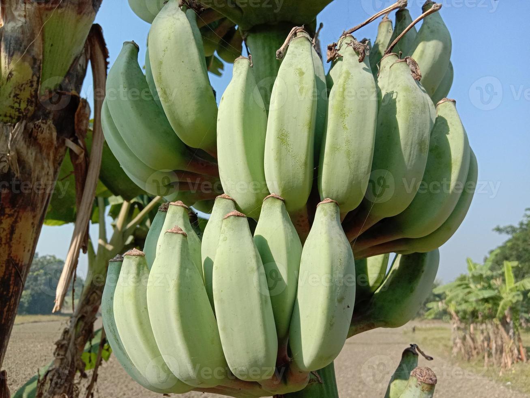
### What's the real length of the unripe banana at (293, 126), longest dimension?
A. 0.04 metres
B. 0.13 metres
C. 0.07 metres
B

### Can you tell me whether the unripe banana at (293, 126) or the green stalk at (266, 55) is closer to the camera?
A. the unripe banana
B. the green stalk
A

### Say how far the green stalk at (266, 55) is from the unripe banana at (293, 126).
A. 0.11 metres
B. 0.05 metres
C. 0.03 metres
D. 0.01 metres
A

